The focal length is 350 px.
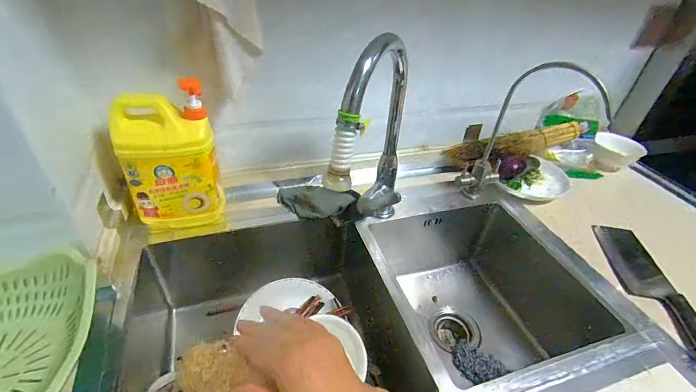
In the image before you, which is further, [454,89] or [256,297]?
[454,89]

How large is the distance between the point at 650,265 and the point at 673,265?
21.15 inches

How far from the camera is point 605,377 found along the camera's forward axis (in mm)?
495

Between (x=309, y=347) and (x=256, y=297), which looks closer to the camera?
(x=309, y=347)

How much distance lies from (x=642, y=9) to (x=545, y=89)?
27.2cm

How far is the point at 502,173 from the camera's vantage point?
833mm

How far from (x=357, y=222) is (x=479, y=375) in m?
0.366

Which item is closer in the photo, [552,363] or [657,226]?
[552,363]

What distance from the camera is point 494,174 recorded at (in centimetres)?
77.9

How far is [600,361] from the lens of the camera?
1.667 feet

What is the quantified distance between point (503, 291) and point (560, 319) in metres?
0.133

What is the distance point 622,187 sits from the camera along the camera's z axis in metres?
0.946

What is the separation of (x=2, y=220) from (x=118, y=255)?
16.6 cm

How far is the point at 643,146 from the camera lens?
100.4 cm

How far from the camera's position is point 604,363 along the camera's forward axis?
1.663 feet

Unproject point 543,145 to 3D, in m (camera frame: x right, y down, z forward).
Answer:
(0.503, -0.129, 0.898)

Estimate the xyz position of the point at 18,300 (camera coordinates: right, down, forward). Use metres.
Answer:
(-0.450, 0.143, 0.476)

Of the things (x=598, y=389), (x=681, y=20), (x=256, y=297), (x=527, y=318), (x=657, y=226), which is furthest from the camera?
(x=657, y=226)

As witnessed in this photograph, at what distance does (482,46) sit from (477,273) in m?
0.537

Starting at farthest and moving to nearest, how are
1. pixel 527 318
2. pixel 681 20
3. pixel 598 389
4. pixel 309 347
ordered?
pixel 681 20, pixel 527 318, pixel 598 389, pixel 309 347

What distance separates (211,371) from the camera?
335mm

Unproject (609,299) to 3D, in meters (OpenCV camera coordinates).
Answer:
(0.450, 0.178, 0.600)

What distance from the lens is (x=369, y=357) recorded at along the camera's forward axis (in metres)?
0.612
